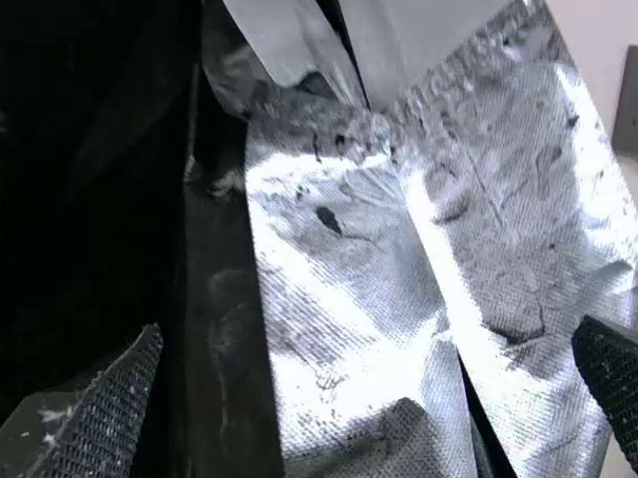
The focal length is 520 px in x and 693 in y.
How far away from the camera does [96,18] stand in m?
0.257

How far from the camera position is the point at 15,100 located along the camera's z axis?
0.245 m

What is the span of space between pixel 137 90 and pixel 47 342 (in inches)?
4.37

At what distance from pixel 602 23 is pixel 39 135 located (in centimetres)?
53.1

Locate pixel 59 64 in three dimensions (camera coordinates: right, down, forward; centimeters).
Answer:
(-12.4, -6.2, 25.2)

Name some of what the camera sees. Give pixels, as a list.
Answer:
- bag (410, 330)

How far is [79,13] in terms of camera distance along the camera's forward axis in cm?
25.3

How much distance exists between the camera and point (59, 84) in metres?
0.253

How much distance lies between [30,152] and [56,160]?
0.038 feet

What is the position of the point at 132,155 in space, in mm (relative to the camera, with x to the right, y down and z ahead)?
(-97, -32, 272)

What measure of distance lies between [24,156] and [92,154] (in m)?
0.030

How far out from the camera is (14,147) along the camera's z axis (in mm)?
247

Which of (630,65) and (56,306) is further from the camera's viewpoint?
(630,65)

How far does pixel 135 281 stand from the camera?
0.286 m

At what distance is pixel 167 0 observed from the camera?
0.271 meters

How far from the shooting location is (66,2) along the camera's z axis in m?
0.250
